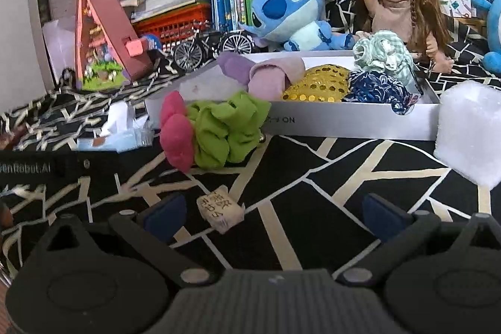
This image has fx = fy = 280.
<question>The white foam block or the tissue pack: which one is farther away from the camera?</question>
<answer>the tissue pack</answer>
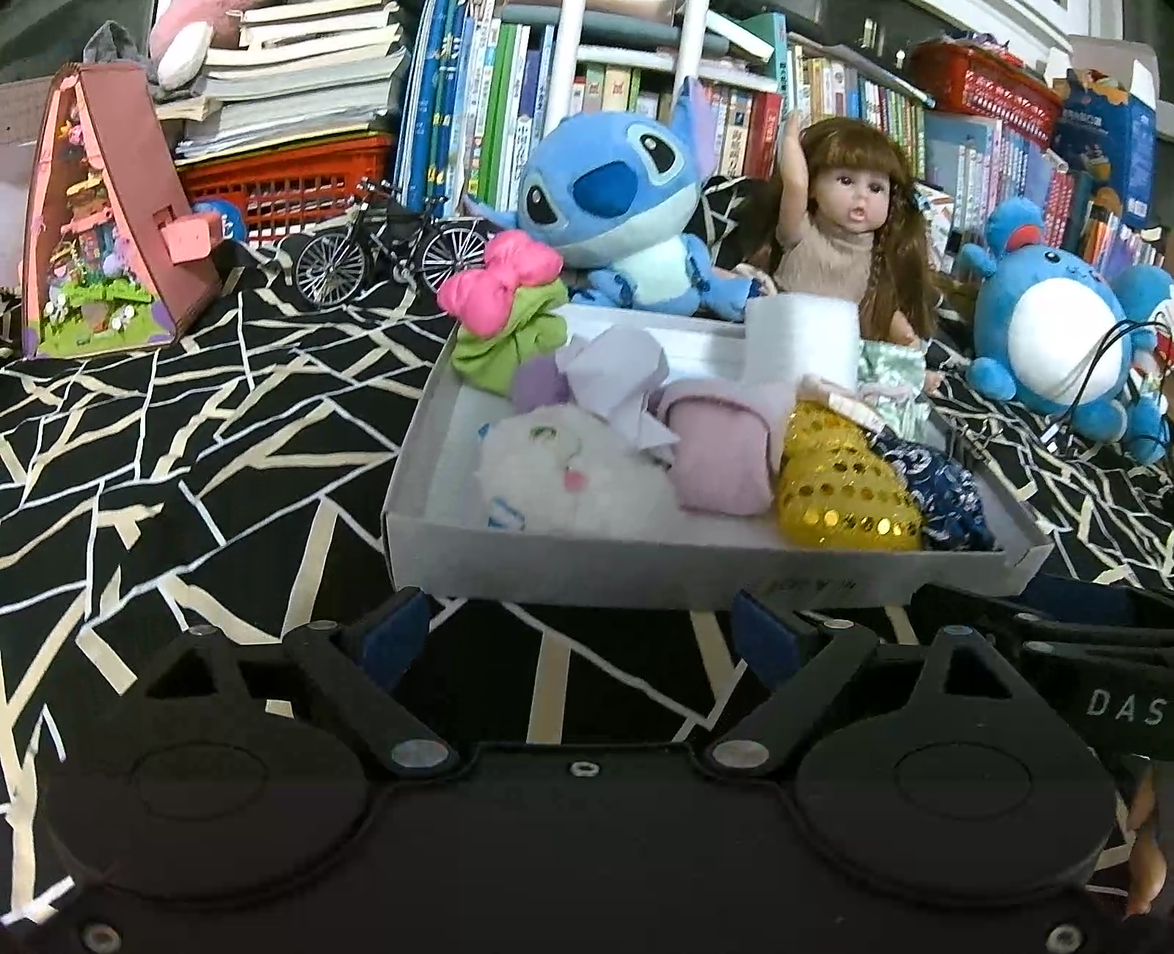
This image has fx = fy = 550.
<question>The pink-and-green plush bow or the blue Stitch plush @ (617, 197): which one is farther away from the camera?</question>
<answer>the blue Stitch plush</answer>
